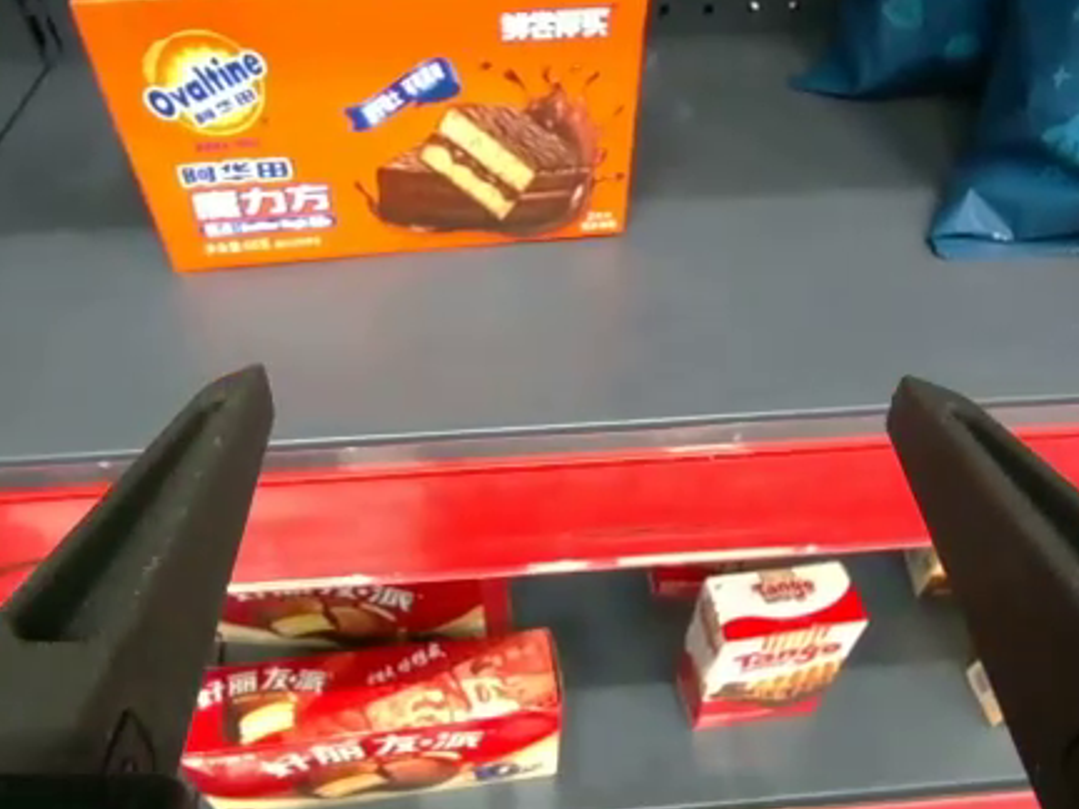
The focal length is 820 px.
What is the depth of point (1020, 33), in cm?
31.8
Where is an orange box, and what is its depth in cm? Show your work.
Position in the image: (363, 111)
Edges: (116, 122), (633, 122)
Span in pixels = 633 - 116 = 517 px
Actual span ~ 17.4 cm
Depth = focal length * actual span / span in pixels = 820 * 17.4 / 517 = 27.6 cm
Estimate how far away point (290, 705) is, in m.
0.509
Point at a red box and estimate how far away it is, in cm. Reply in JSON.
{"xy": [323, 730], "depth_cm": 50.1}
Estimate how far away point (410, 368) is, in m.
0.276
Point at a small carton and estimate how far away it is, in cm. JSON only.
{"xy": [350, 617], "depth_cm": 61.2}
